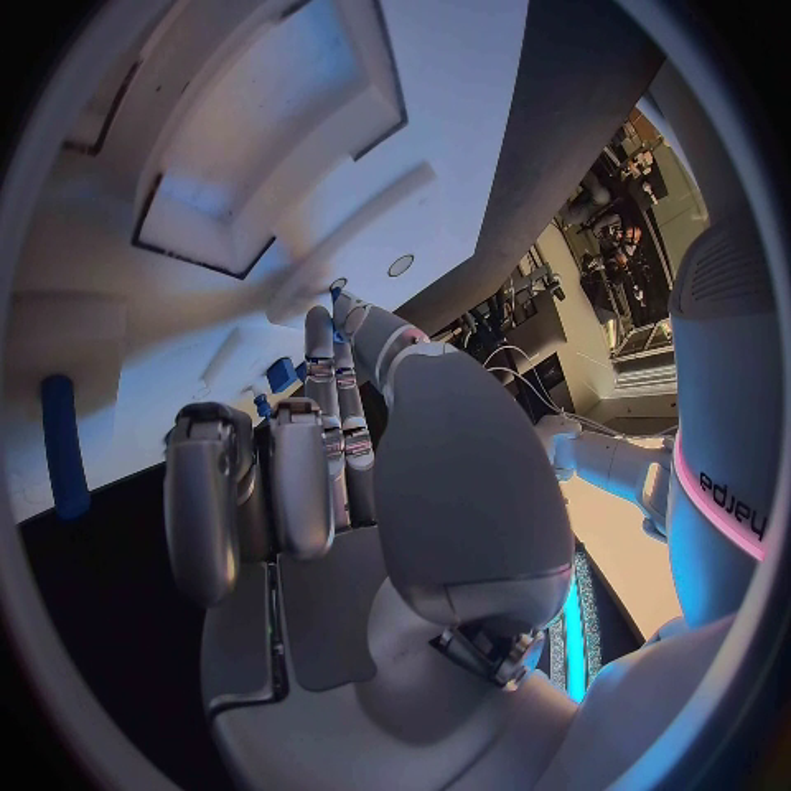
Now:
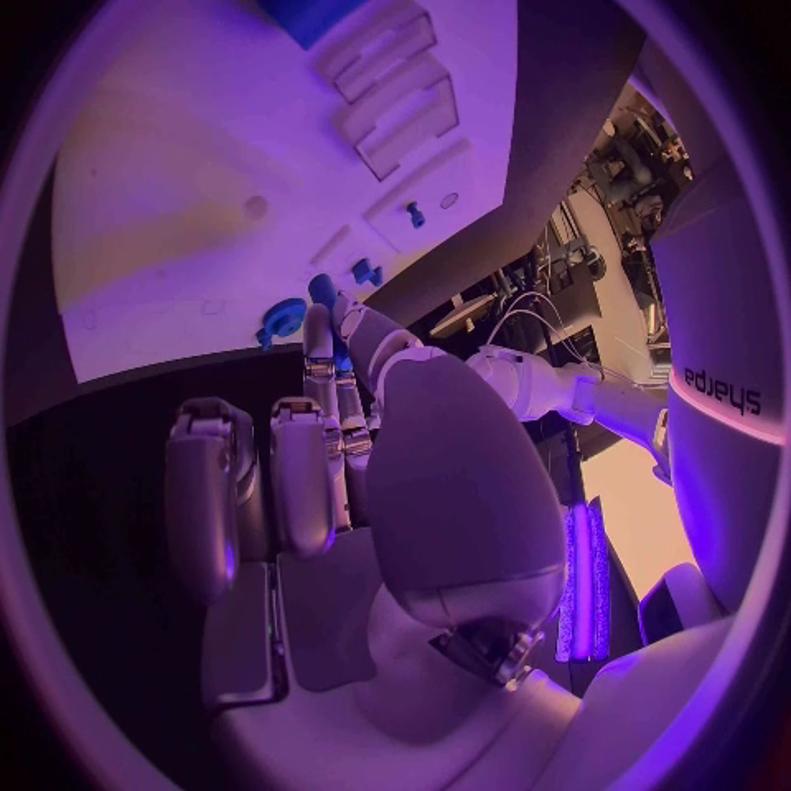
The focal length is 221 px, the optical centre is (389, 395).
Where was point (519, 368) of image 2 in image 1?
hidden
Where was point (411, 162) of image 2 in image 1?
[321, 216]
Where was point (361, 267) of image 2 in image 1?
[277, 374]
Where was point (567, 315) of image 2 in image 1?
[533, 345]
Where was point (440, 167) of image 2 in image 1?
[380, 218]
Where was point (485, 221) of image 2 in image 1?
[451, 276]
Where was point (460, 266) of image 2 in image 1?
[421, 323]
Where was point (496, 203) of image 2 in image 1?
[466, 255]
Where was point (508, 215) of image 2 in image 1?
[478, 263]
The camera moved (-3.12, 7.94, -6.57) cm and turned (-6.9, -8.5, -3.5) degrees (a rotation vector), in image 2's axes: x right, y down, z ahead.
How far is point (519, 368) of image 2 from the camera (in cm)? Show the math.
Same point in image 1: hidden, so can't triangulate
Depth ≈ 37.0 cm
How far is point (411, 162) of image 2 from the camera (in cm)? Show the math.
Same point in image 1: (321, 216)
Lens distortion: too large to triangulate
Depth ≈ 14.3 cm
